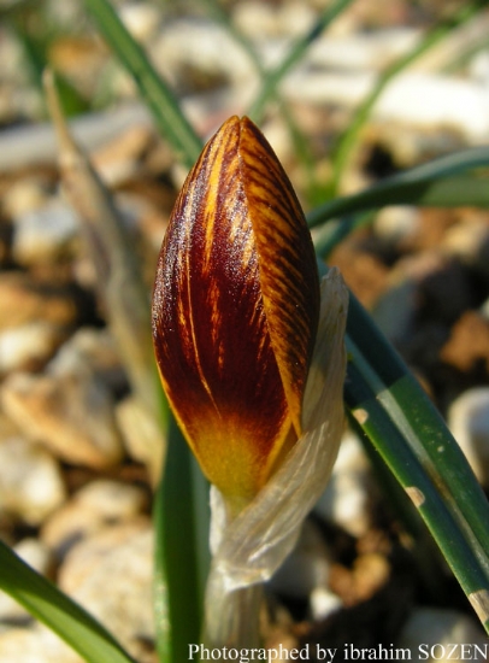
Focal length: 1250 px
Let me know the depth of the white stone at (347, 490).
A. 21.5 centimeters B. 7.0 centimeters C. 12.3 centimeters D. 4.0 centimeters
C.

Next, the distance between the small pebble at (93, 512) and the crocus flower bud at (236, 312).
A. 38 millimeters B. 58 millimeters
B.

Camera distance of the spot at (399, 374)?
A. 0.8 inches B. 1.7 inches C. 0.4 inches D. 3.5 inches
D.

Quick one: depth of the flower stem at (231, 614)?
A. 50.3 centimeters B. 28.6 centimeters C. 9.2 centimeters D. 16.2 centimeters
C.

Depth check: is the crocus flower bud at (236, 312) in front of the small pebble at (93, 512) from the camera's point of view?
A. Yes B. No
A.

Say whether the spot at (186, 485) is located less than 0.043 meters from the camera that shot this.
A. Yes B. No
B.

